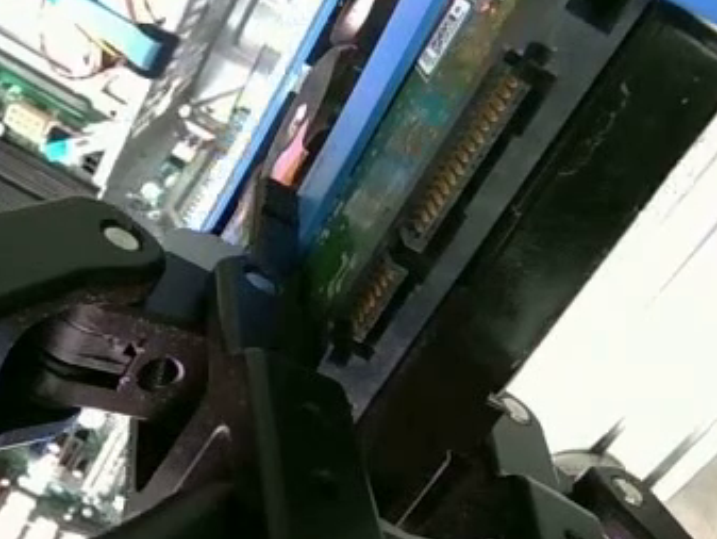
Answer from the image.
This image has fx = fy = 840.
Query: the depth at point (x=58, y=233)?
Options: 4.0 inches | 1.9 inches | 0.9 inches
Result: 4.0 inches
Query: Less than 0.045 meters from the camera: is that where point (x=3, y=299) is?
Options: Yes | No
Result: No
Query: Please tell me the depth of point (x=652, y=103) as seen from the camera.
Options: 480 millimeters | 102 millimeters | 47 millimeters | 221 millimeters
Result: 102 millimeters
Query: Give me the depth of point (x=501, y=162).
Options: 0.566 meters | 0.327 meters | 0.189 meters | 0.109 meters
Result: 0.109 meters
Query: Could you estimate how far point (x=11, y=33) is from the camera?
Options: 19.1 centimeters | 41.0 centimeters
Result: 41.0 centimeters
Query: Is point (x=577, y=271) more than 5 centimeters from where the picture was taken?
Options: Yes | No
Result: Yes
